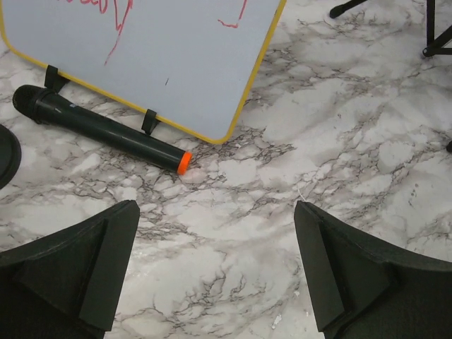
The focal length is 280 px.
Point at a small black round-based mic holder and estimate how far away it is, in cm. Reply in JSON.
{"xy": [10, 146], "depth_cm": 36.2}
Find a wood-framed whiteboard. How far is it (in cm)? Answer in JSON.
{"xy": [182, 59], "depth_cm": 34.0}
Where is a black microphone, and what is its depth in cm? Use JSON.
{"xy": [39, 104], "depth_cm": 35.2}
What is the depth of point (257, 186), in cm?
40.6
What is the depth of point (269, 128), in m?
0.438
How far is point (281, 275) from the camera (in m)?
0.372
